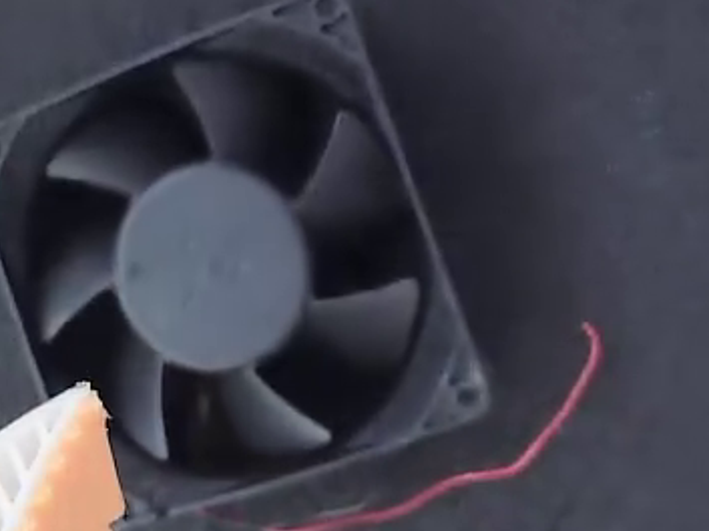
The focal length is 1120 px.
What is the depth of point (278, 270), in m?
0.22
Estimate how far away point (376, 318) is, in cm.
22.6
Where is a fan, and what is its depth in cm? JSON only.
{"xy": [219, 266], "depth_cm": 22.3}
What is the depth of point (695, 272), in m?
0.25
